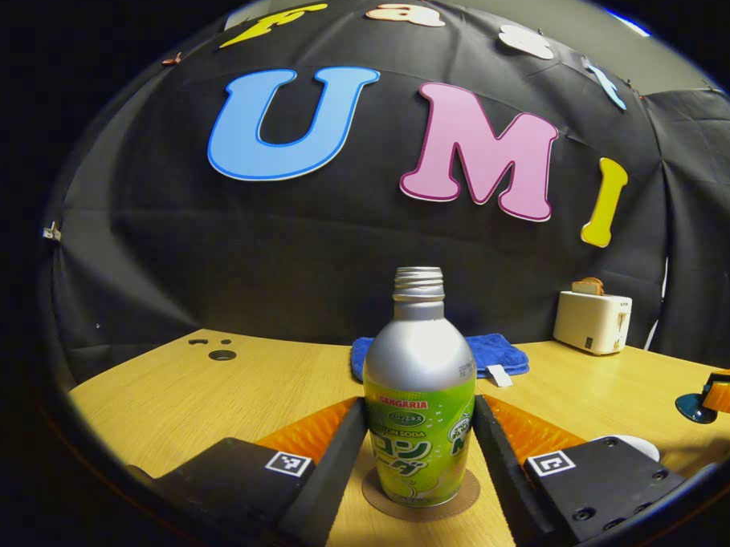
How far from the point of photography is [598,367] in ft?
1.112

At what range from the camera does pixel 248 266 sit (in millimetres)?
466

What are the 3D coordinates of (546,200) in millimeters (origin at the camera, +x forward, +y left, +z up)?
(457, -402, 198)

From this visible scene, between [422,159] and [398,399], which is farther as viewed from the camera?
[422,159]

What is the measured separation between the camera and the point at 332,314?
19.30 inches

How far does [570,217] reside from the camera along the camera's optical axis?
0.475 m

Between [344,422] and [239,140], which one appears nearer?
[344,422]

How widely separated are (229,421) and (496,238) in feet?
1.891

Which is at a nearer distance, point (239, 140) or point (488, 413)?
point (488, 413)

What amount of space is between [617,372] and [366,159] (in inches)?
28.04

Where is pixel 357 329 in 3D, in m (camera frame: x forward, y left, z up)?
(0.497, 0.017, -0.124)

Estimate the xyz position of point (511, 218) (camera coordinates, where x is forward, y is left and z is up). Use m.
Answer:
(0.471, -0.305, 0.138)

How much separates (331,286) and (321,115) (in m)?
0.378

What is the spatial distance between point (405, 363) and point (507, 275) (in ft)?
1.634

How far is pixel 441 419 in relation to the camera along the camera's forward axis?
0.095m

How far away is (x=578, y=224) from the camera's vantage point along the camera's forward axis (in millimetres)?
478

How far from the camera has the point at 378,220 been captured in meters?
0.459

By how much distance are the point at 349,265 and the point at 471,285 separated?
255 millimetres

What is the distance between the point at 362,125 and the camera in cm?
41.6

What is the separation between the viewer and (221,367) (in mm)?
347

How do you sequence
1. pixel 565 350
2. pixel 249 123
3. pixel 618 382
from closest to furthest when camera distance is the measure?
1. pixel 618 382
2. pixel 249 123
3. pixel 565 350

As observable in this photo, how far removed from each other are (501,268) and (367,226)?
304mm

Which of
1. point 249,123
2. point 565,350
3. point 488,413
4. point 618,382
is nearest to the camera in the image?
point 488,413
